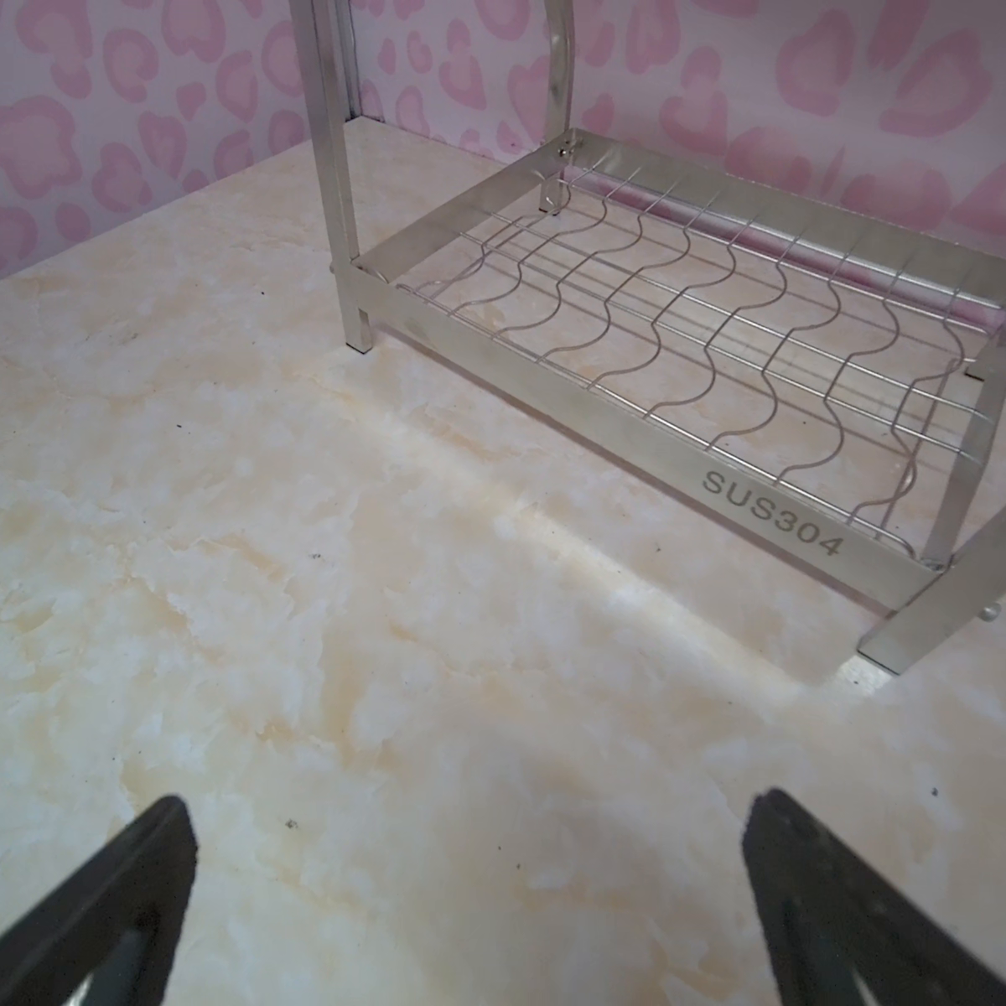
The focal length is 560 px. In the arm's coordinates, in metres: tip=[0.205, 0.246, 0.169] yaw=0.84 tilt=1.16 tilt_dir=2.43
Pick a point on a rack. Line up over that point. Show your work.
Rack: pixel (780, 347)
Where the gripper would land: (472, 931)
Offset right in the picture ≈ 0.239 m
Offset up in the picture ≈ 0.336 m
Picture right, in the arm's axes = (cos(yaw), sin(yaw)) = (cos(0.84), sin(0.84)) = (0.667, 0.745)
Picture up, in the arm's axes = (-sin(yaw), cos(yaw)) = (-0.745, 0.667)
Move = offset right · picture right + offset up · picture up = 0.239 · (0.667, 0.745) + 0.336 · (-0.745, 0.667) = (-0.091, 0.402) m
New position = tip + move = (0.205, 0.246) + (-0.091, 0.402) = (0.114, 0.648) m
Distance to move = √((-0.091)² + 0.402²) = 0.412 m
Lined up before moving (within 0.02 m)? 0.412 ≥ 0.02, so no
